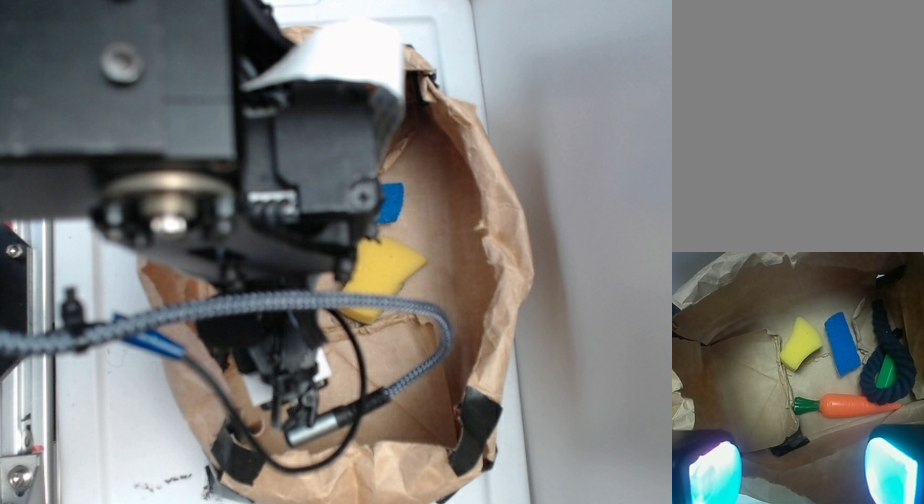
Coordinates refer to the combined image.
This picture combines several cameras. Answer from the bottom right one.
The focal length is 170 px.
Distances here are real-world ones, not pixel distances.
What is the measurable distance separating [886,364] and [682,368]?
0.212 metres

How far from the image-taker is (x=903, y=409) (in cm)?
19.5

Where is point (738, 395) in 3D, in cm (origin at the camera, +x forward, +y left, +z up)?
(22.7, 7.8, -2.3)

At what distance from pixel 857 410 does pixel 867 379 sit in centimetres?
3.9

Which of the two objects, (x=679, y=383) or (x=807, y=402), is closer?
(x=679, y=383)

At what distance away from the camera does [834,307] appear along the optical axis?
218 millimetres

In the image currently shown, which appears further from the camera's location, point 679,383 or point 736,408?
point 736,408

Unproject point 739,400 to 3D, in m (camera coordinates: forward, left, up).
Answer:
(0.226, 0.076, -0.030)

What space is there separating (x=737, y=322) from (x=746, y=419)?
0.415 ft

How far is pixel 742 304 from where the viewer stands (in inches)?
7.52

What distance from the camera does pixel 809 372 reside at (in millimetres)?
225

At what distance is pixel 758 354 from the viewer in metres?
0.226

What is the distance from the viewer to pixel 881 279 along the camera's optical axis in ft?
0.641

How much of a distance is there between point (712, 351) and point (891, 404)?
0.772 feet

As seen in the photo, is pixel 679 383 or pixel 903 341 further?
pixel 903 341

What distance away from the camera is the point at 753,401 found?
0.739 feet

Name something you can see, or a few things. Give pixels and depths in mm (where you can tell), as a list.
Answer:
- yellow sponge (801, 344): 196 mm
- paper bag (736, 384): 228 mm
- carrot (847, 406): 202 mm
- blue sponge (842, 344): 202 mm
- dark blue rope (904, 367)
- green sponge (886, 372): 195 mm

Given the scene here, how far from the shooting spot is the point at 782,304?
217mm
